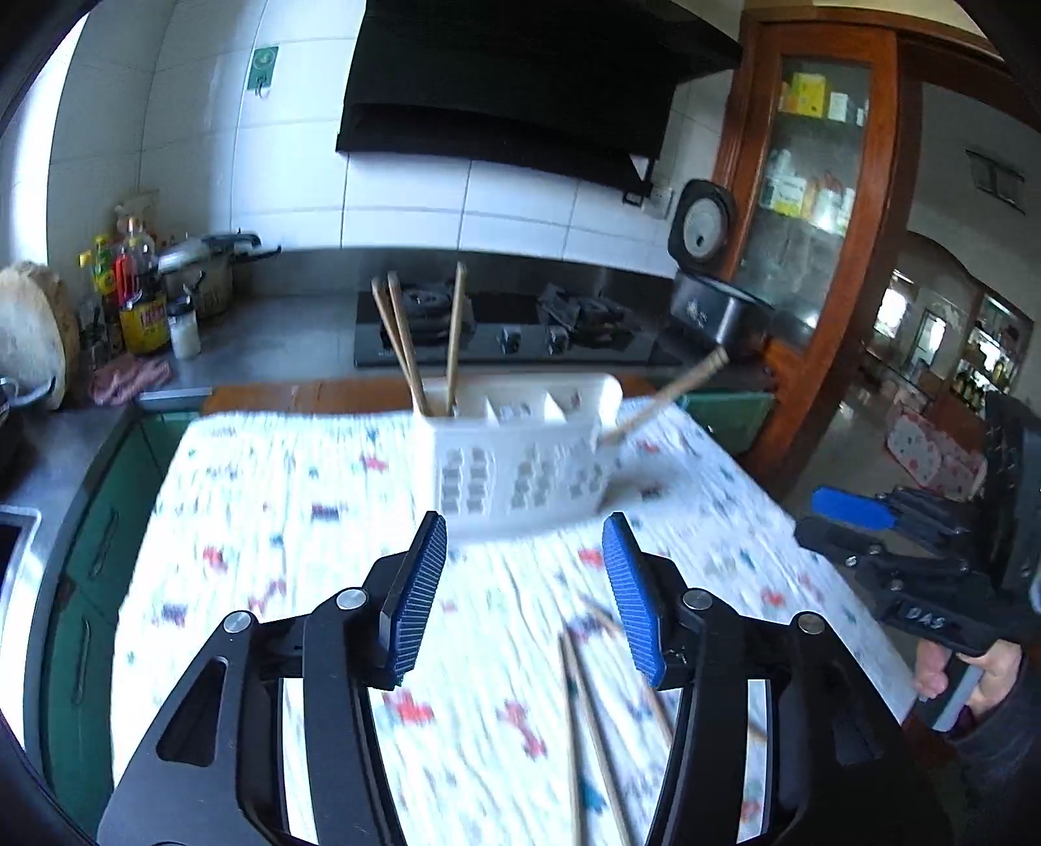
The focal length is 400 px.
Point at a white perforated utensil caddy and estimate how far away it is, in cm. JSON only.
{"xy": [518, 462], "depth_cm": 33.0}
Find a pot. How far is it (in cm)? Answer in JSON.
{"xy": [196, 265], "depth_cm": 61.3}
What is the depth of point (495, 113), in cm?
77.4
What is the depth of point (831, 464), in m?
2.195
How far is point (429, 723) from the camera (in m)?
0.219
